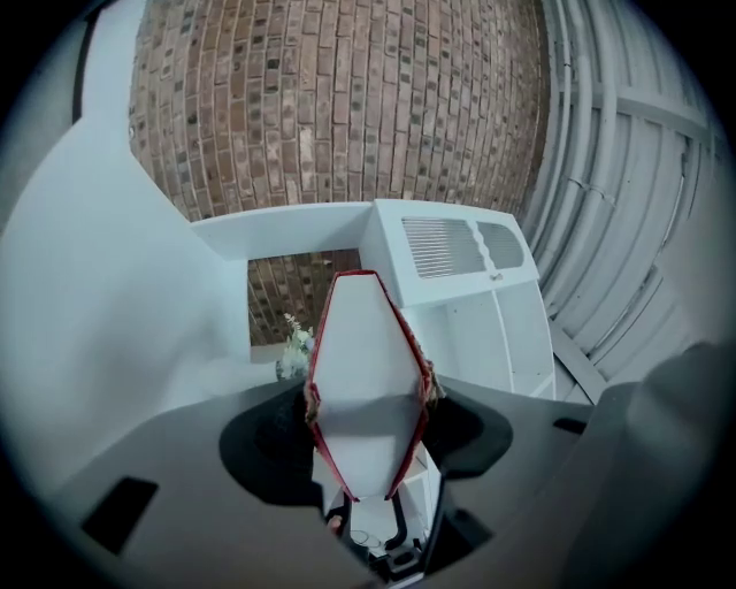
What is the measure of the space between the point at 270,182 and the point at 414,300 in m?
0.698

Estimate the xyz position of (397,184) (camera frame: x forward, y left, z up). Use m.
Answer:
(0.714, -0.131, 0.494)

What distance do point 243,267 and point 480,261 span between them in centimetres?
83.7

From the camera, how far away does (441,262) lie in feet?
1.501

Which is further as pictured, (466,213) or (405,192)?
(405,192)

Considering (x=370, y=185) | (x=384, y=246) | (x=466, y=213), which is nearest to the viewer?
(x=384, y=246)

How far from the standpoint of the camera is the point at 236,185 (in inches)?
20.95

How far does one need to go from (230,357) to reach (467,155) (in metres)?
1.355

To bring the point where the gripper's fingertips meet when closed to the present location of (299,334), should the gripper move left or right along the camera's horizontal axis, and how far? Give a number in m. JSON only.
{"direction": "left", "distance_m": 0.199}

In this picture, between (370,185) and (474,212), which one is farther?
(370,185)

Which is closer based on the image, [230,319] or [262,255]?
[230,319]

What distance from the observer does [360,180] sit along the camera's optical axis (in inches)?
26.13

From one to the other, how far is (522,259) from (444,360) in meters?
0.540

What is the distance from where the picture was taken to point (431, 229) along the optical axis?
487 millimetres

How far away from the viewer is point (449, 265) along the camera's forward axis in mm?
463

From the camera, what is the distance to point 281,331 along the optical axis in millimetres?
1010

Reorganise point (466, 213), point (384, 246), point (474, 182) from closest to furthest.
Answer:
1. point (384, 246)
2. point (466, 213)
3. point (474, 182)

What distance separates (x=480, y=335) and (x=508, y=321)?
0.341 metres

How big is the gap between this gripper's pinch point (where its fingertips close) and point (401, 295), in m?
0.298

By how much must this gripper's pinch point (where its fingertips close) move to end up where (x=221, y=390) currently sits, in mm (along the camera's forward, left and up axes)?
(226, 389, -200)

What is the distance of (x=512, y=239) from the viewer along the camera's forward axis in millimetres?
600

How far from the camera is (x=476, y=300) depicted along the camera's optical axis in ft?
1.833

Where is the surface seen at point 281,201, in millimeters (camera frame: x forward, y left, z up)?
(631, 363, 378)

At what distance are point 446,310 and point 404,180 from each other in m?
0.619

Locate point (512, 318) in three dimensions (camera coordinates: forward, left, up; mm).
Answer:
(707, -703, -124)

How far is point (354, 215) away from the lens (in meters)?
0.498

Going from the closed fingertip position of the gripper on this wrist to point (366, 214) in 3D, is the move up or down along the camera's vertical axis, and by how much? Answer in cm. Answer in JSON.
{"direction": "up", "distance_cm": 29.2}
